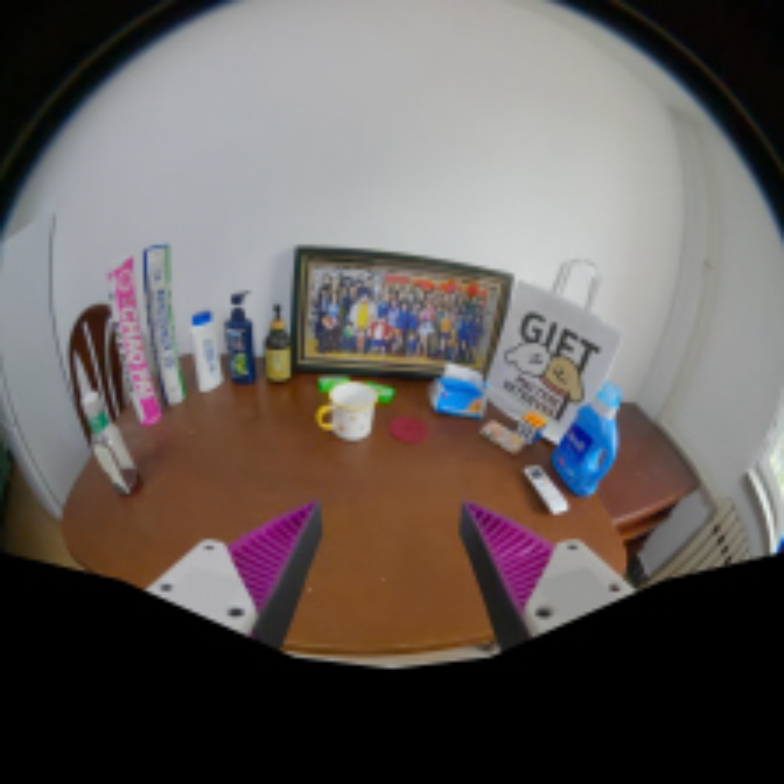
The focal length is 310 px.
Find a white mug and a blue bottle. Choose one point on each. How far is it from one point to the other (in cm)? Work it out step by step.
White mug: at (351, 407), depth ~ 57.6 cm
Blue bottle: at (586, 453), depth ~ 53.6 cm
Gap across the image ~ 49.0 cm
Depth gap = 57.6 - 53.6 = 4.0 cm
Total distance = sqrt(gap across the image**2 + depth gap**2) = sqrt(49.0**2 + 4.0**2) = 49.2 cm
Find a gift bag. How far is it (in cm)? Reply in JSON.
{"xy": [554, 355], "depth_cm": 65.5}
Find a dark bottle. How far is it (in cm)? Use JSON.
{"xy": [278, 348], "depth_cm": 70.9}
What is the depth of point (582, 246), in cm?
78.3
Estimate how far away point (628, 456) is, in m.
0.798
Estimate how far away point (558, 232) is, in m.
0.759
